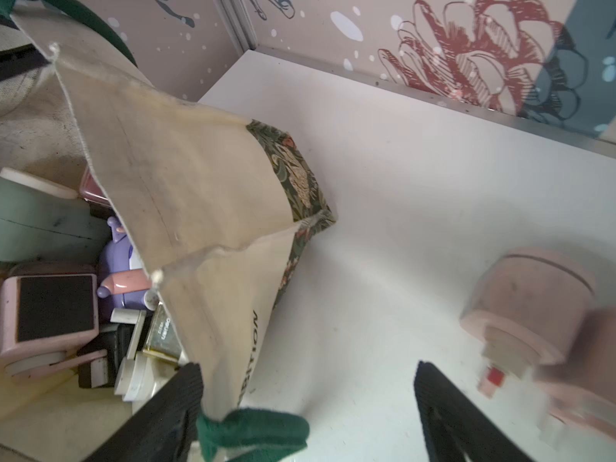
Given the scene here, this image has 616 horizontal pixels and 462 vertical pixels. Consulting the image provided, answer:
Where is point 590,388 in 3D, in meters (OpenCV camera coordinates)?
(0.174, 0.091, 0.159)

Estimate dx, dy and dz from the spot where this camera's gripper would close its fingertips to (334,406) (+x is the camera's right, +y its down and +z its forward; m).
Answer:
(0.025, 0.109, 0.157)

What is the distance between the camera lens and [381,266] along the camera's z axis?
0.30 meters

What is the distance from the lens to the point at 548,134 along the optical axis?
322 mm

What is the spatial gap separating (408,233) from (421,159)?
10.1 cm

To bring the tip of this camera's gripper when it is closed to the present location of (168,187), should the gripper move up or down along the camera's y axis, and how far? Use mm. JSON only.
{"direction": "up", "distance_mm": 74}

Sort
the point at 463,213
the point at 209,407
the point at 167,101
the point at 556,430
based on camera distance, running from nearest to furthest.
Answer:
the point at 209,407
the point at 167,101
the point at 556,430
the point at 463,213

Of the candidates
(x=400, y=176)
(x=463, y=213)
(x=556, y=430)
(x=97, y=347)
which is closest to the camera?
(x=556, y=430)

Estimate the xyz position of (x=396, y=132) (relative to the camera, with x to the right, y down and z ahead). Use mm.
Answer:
(126, -131, 367)

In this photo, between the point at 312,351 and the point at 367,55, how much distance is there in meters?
0.44

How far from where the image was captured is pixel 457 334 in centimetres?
25.0

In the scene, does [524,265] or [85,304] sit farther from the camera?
[85,304]

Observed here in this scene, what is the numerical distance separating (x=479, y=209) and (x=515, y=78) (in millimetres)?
174

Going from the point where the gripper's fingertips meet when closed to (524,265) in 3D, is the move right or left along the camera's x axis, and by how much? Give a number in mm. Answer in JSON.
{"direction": "right", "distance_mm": 154}

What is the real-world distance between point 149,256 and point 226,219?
0.06 metres

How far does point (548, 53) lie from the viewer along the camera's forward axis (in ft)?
0.94

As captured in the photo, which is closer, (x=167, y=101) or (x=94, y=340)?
(x=167, y=101)

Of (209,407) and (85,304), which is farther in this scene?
(85,304)

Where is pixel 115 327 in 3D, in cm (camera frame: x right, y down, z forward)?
(-17.8, 8.3, 24.1)

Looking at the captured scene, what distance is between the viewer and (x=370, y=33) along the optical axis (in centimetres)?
40.3

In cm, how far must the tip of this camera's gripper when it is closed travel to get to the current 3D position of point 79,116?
15.6

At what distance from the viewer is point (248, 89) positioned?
1.627ft

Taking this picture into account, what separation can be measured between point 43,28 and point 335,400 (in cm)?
33.8

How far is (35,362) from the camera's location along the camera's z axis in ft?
0.68

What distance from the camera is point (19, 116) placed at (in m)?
0.20

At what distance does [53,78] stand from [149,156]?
4.67 inches

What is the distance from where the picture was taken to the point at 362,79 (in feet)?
1.47
